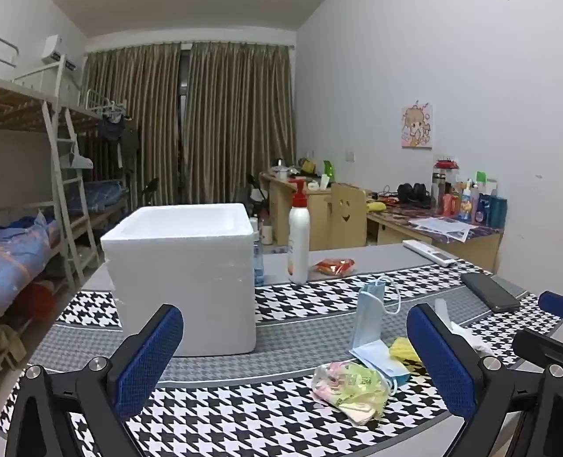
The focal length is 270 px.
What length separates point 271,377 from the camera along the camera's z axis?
0.912 ft

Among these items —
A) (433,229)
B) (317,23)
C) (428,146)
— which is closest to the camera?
(433,229)

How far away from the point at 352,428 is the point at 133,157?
3894mm

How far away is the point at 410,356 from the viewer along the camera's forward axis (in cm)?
26.3

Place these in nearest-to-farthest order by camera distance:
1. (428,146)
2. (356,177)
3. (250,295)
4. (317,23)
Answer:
(250,295) → (428,146) → (356,177) → (317,23)

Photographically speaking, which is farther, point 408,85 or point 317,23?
point 317,23

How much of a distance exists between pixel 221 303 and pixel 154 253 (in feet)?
0.300

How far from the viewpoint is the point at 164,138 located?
11.278ft

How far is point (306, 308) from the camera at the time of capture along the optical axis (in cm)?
43.0

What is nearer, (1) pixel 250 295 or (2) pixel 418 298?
(1) pixel 250 295

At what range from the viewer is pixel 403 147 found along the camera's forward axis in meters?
1.707

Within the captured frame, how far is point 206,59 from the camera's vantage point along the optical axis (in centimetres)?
328.9

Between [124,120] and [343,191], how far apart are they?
2.764 meters

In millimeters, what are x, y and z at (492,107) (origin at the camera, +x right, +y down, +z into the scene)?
(1059, -618, 953)

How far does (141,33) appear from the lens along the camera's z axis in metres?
2.898

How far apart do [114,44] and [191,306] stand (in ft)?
14.965

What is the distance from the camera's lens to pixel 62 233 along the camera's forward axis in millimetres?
1514

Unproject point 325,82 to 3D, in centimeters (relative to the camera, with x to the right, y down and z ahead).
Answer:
(49.6, -169.5, 278.6)

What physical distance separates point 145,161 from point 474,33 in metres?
3.926

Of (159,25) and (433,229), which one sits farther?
(159,25)

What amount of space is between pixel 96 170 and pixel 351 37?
3739 millimetres

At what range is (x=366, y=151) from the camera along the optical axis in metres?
2.158

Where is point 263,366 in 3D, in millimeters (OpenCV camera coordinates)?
(-23, 166, 296)
